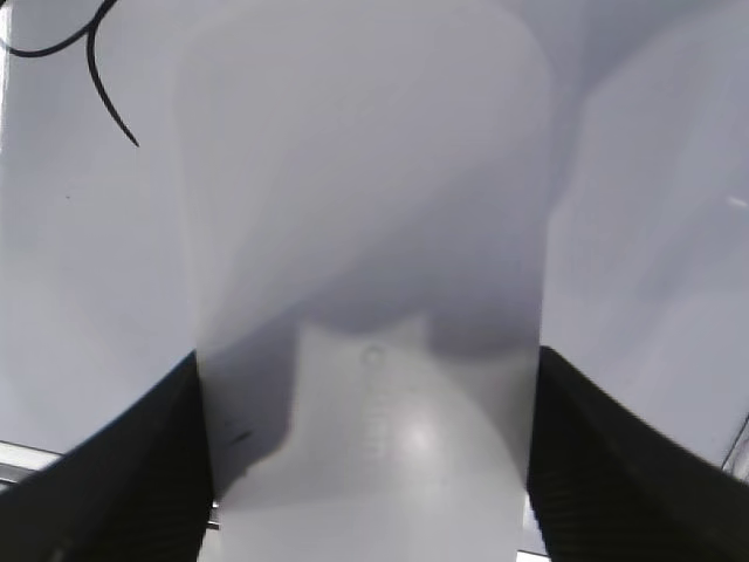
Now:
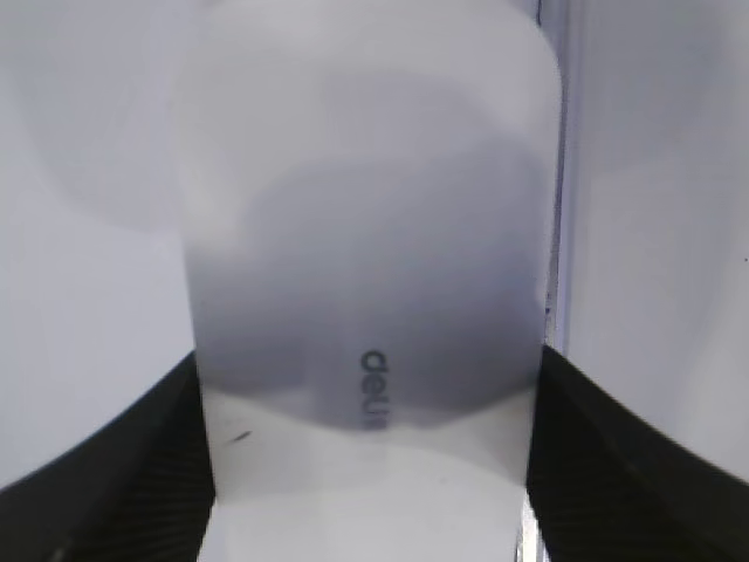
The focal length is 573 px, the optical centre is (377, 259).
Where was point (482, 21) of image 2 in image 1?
out of view
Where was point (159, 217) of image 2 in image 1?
out of view
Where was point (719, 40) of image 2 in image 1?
out of view
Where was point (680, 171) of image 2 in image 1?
out of view
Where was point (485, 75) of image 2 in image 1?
out of view
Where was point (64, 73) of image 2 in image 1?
out of view
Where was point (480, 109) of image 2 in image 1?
out of view
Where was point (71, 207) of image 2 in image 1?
out of view
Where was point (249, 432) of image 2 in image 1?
moved
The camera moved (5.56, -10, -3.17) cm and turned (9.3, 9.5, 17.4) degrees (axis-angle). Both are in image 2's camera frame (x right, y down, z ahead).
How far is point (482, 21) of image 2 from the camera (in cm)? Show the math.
In image 1: out of view, so can't triangulate
Depth: about 8.7 cm
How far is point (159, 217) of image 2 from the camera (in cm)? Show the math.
In image 1: out of view, so can't triangulate
Depth: about 21.6 cm
